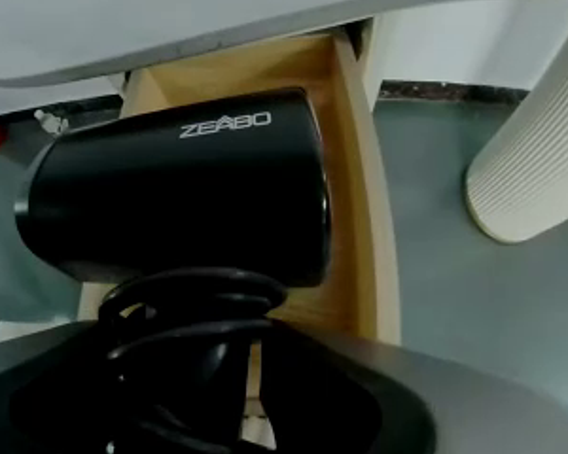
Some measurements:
Prompt: Which sits further from the lens, point (29, 108) or the black hair dryer near (182, 192)? Format: JSON
Response: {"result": "point (29, 108)"}

Prompt: depth from camera for point (19, 123)
In millimetres, please. Format: JSON
Response: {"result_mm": 941}

Prompt: If I'm looking through this camera, how far away is point (14, 184) (millimetres)? Format: JSON
Response: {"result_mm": 860}

